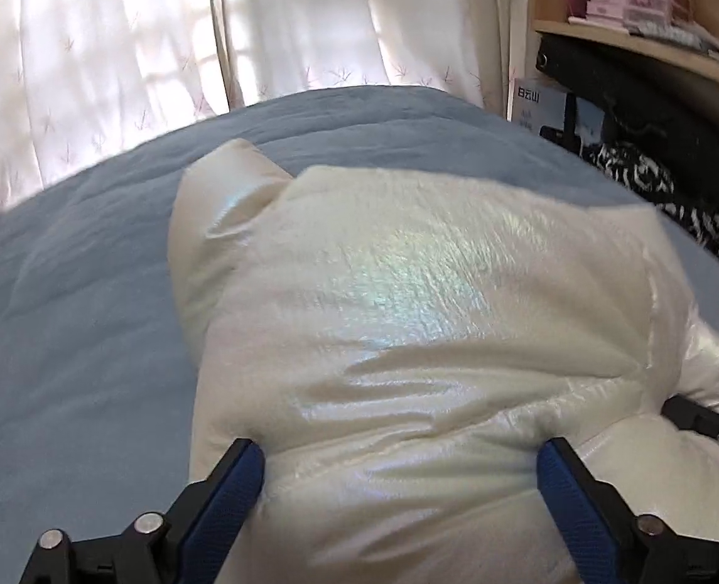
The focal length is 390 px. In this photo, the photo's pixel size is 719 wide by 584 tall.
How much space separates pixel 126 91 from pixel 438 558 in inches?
53.15

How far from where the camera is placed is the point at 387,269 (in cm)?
12.5

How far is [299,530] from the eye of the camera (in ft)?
0.29

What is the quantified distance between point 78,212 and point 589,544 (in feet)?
2.42

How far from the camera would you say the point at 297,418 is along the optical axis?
0.11m

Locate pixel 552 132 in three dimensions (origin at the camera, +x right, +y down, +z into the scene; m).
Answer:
(0.490, -0.438, 0.872)

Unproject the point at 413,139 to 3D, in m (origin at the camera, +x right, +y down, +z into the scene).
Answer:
(0.076, -0.230, 0.551)

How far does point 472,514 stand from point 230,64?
1278mm

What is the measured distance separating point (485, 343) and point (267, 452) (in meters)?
0.07

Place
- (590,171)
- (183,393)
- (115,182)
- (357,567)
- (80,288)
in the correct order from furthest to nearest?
1. (115,182)
2. (590,171)
3. (80,288)
4. (183,393)
5. (357,567)

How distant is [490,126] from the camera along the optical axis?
594mm

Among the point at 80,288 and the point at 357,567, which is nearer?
the point at 357,567

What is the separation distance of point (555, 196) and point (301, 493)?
0.42m

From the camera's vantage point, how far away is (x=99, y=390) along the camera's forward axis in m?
0.26

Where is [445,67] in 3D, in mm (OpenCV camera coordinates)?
(243, -704, 1042)

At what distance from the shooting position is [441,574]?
7.9 cm

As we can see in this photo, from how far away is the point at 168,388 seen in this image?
25.6cm

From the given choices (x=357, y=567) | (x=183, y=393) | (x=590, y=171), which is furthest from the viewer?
(x=590, y=171)

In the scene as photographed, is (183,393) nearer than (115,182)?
Yes

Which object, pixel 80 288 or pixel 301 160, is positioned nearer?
pixel 80 288

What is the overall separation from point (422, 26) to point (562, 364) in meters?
1.19

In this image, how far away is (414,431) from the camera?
3.83 inches

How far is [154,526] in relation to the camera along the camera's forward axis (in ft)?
0.22
